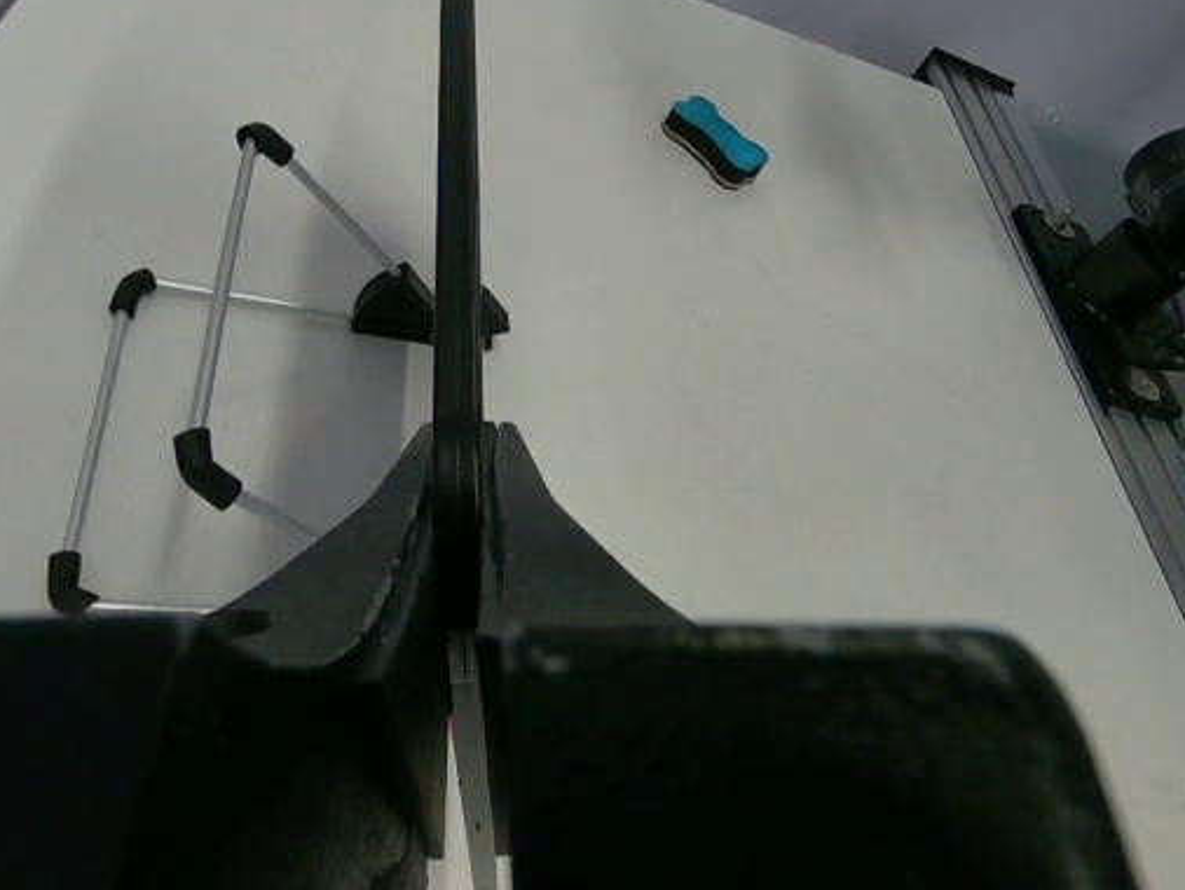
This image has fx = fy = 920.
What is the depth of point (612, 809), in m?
0.03
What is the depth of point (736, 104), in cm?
70.6
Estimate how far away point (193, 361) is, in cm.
39.8
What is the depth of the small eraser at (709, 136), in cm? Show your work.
Real span: about 7.4 cm
Endpoints: (675, 104), (754, 177)
Apparent span = sqrt((754 - 675)^2 + (177 - 104)^2) = 108 px
Distance from the camera = focal length * real span / apparent span = 920 * 7.4 / 108 = 63.0 cm
